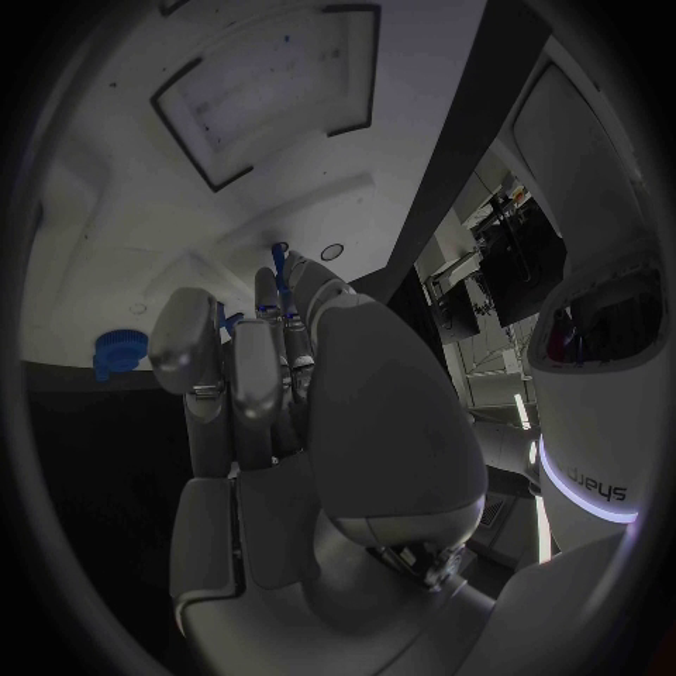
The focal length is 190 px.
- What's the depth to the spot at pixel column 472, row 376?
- 329.4 centimeters
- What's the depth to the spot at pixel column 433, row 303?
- 139.5 centimeters
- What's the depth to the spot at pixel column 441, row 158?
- 10.6 centimeters
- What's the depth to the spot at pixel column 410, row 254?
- 27.1 centimeters
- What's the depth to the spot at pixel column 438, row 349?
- 128.5 centimeters
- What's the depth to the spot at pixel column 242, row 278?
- 14.2 centimeters
